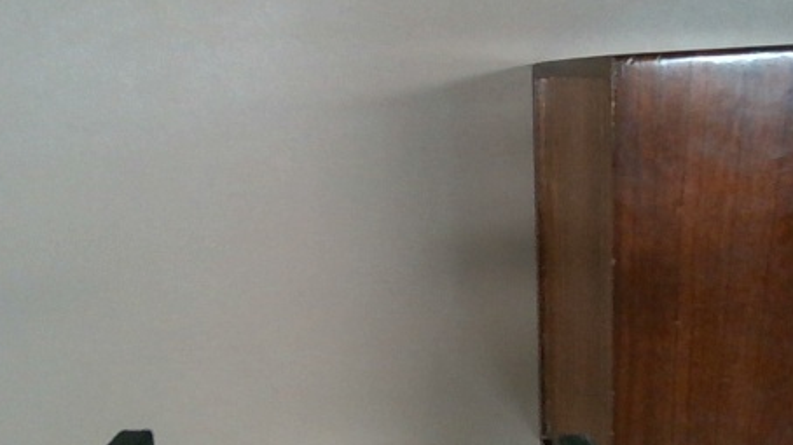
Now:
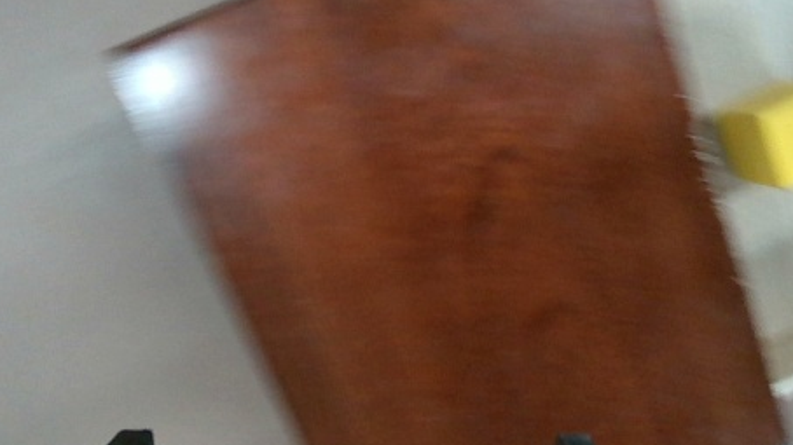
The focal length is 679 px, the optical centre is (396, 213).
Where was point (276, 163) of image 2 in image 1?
[708, 198]
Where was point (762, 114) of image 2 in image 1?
out of view
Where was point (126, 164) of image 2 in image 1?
[418, 137]
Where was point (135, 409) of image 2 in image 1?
[332, 359]
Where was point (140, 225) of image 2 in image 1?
[408, 195]
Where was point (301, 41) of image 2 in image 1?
[774, 104]
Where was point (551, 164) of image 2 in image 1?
out of view
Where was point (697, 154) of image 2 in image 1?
out of view
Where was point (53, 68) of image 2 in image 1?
[390, 30]
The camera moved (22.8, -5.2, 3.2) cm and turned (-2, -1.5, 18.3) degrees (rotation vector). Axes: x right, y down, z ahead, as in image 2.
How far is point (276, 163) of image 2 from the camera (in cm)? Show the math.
Same point in image 1: (708, 198)
Lens distortion: small
Corrected for the turn = (708, 198) rotated by (2, 1.5, -18.3) degrees = (706, 73)
Disparity in x = 706 − 276 = 430 px
Pixels from centre = 706 − 396 = 310 px
Depth = (focal length × move right − pixels from centre × move ahead) / disparity = (679 × 22.8 − 310 × 3.2) / 430 = (15481.2 − 992) / 430 = 14489.2 / 430 = 33.7 cm
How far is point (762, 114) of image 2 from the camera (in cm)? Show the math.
Same point in image 1: out of view, so can't triangulate
Depth ≈ 49.1 cm
